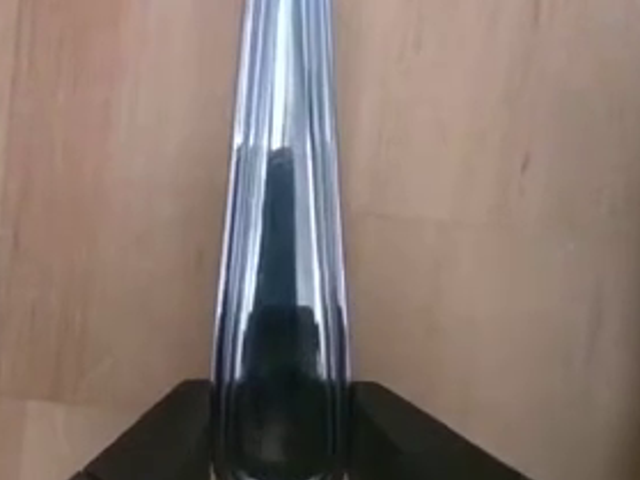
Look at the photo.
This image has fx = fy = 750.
<question>Could you estimate how far the shiny handle seen at 281,419 is from the camera? Roughly is fine.</question>
<answer>around 9cm</answer>
<question>Would you say the spot at 267,49 sits under 13cm away from the camera? Yes or no?</question>
<answer>yes</answer>
<question>If you stretched a string from the spot at 115,221 straight to the shiny handle seen at 281,419, how long would it be? Roughly is fine.</question>
<answer>around 3cm</answer>
<question>How far is it from the spot at 340,377 over to the spot at 471,51? Roughly is fine.</question>
<answer>around 4cm</answer>
<question>What depth does the camera see the spot at 340,377 at? Roughly is fine.</question>
<answer>around 9cm</answer>
